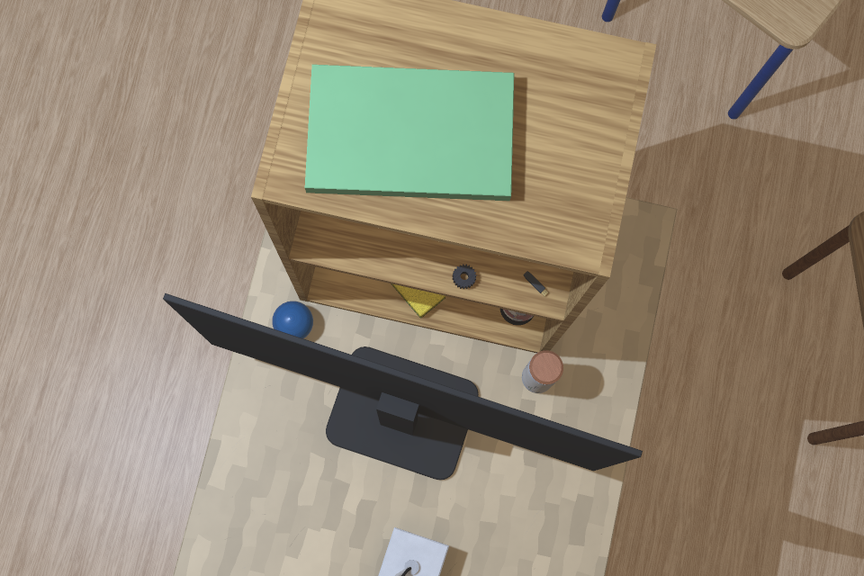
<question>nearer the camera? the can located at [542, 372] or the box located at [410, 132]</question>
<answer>The box.</answer>
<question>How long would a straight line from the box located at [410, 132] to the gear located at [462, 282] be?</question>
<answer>~35 centimetres.</answer>
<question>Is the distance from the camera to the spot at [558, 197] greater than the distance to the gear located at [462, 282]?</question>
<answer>Nope.</answer>
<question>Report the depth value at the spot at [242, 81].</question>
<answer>~285 centimetres.</answer>
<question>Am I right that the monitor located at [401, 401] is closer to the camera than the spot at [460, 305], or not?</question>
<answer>Yep.</answer>
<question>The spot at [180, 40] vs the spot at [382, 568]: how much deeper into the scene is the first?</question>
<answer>~100 centimetres.</answer>
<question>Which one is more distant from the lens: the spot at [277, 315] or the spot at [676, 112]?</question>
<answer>The spot at [676, 112].</answer>
